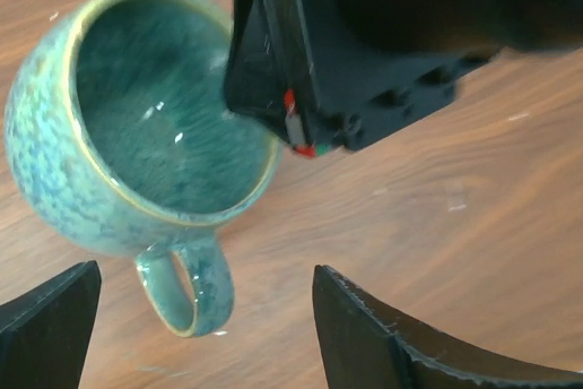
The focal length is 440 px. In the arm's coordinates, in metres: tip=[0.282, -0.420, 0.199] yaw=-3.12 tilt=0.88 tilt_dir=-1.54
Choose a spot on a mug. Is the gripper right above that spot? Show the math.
Mug: at (129, 154)
Spot straight below the gripper: (207, 270)
Gap right in the picture ≈ -0.041 m
Gap up in the picture ≈ 0.052 m
Picture right, in the arm's axes = (cos(yaw), sin(yaw)) = (cos(-3.12), sin(-3.12)) = (-1.000, -0.022)
Picture up, in the arm's axes = (-sin(yaw), cos(yaw)) = (0.022, -1.000)
Move = gap right × picture right + gap up × picture up = -0.041 × (-1.000, -0.022) + 0.052 × (0.022, -1.000) = (0.042, -0.051) m
New position = tip + move = (0.282, -0.420) + (0.042, -0.051) = (0.324, -0.471) m
Length of the move = √(0.042² + (-0.051)²) = 0.066 m
Lined up (within 0.02 m)? 0.066 ≥ 0.02, so no
